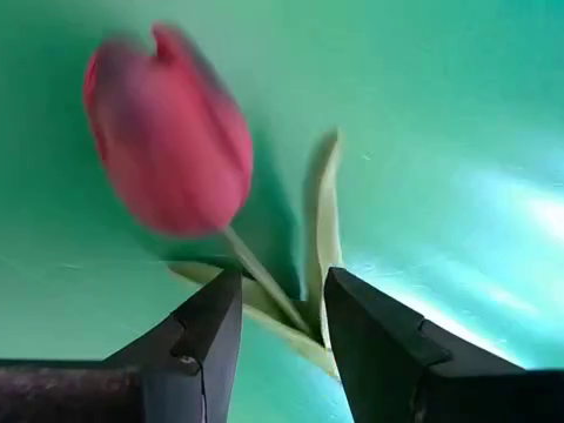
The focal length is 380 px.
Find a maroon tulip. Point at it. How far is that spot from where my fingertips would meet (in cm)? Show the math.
Where the fingertips would meet: pixel (272, 281), depth ≈ 11.0 cm
Maroon tulip: pixel (167, 119), depth ≈ 9.1 cm
Ahead = object depth − fingertip depth = 9.1 − 11.0 = -1.9 cm
Right of the fingertips ≈ -2.7 cm
Down from the fingertips ≈ -4.2 cm
Straight-line distance = √(ahead² + right² + down²) = √((-1.9)² + (-2.7)² + (-4.2)²) = 5.3 cm
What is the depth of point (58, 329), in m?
0.12
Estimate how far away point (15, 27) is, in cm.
8.3
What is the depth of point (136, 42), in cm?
9.0
